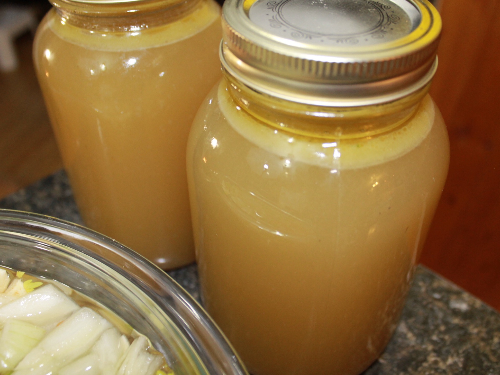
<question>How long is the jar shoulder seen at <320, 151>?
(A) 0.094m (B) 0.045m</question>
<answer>(A)</answer>
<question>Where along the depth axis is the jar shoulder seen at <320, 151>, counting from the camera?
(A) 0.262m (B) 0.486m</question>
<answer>(A)</answer>
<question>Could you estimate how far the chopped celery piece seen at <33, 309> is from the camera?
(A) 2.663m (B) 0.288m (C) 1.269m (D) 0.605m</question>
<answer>(B)</answer>
